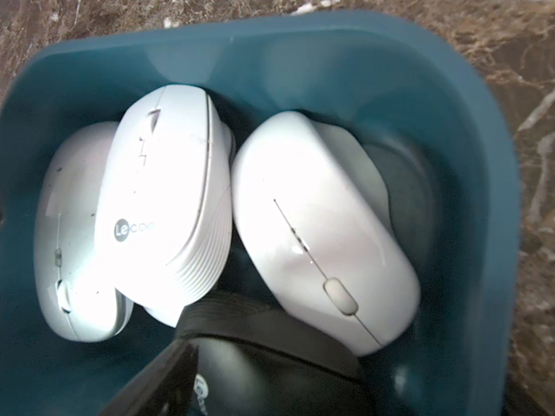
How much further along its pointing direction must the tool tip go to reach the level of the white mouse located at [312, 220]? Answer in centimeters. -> 2.8 centimeters
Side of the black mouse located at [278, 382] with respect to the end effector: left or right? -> left
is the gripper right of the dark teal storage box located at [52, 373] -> yes
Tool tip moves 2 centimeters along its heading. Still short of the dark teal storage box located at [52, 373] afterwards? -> yes
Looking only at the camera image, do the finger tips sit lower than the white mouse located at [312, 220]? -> yes
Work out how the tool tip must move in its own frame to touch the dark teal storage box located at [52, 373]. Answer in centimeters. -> 13.8 centimeters to the left, then 5.7 centimeters down, then 3.1 centimeters forward
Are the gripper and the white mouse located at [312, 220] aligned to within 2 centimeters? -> no
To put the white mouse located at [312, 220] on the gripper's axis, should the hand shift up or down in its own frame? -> up
